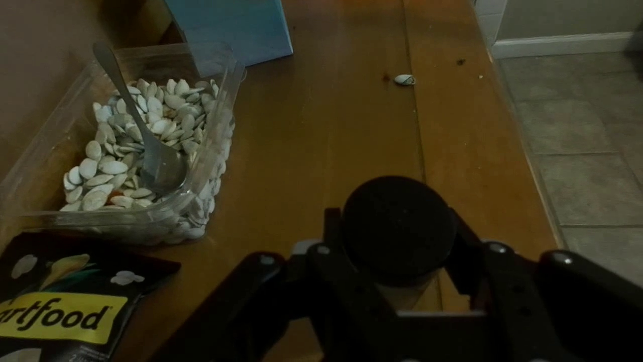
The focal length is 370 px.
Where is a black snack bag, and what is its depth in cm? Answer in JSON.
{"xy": [60, 302], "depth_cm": 21.5}
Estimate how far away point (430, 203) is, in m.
0.141
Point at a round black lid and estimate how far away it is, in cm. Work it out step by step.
Pixel: (399, 225)
Opposite edges: (352, 191), (441, 266)
Size in pixels = √((441 − 352)² + (266 − 191)²) = 116 px
Physical size ≈ 4.3 cm
Distance = focal length × physical size ÷ size in pixels = 370 × 4.3 ÷ 116 = 13.7 cm
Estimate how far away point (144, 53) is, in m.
0.332
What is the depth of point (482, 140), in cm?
30.7
